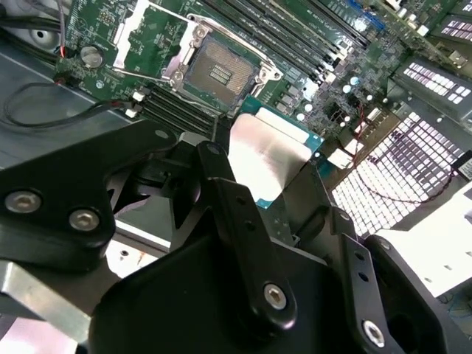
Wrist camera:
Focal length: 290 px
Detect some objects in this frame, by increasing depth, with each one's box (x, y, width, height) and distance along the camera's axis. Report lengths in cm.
black RAM slot: [245, 0, 94, 54], 25.6 cm
black RAM slot: [308, 0, 62, 49], 26.7 cm
black RAM slot: [228, 0, 94, 66], 27.0 cm
black cable: [3, 83, 128, 46], 27.7 cm
black RAM slot: [201, 0, 118, 75], 27.8 cm
black cable: [0, 16, 60, 17], 27.9 cm
green computer motherboard: [56, 0, 399, 138], 28.1 cm
metal CPU socket: [184, 36, 76, 71], 28.5 cm
black cable: [0, 28, 57, 38], 29.7 cm

